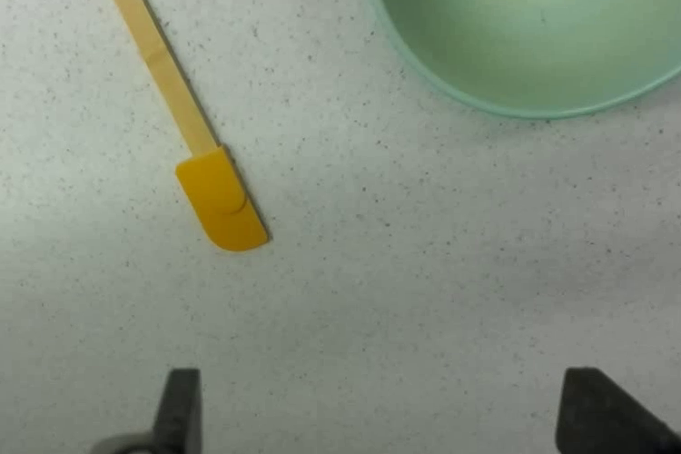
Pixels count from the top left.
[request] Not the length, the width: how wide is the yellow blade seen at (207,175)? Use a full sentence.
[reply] A gripper closing on the yellow blade seen at (207,175) needs an opening of about 3.5 centimetres.
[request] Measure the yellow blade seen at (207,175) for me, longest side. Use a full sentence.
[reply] At its longest, the yellow blade seen at (207,175) measures roughly 6.7 centimetres.
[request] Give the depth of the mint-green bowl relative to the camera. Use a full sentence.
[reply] The distance between the lens and the mint-green bowl is 33.2 centimetres.
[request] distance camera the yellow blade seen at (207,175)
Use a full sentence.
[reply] The distance from the camera to the yellow blade seen at (207,175) is 40.9 centimetres.
